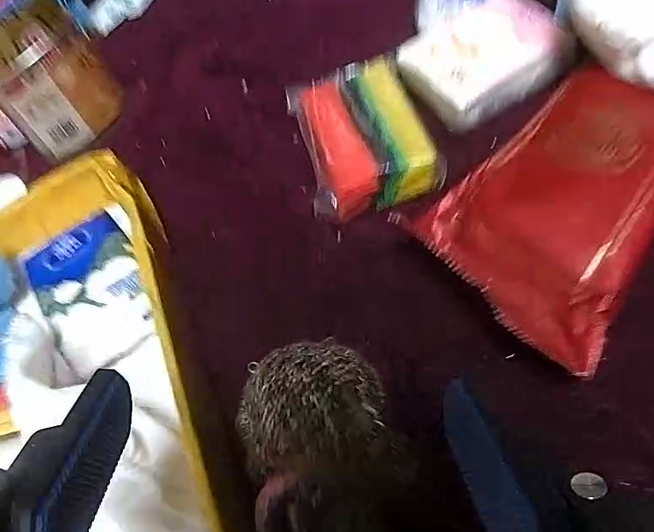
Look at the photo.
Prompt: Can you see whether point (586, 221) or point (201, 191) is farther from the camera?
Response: Point (201, 191).

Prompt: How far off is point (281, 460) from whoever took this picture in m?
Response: 0.129 metres.

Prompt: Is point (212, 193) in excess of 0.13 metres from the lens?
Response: Yes.

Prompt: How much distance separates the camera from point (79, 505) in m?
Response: 0.079 metres.

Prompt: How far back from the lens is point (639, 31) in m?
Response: 0.163 metres.

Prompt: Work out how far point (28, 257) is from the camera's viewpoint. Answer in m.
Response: 0.247 metres.

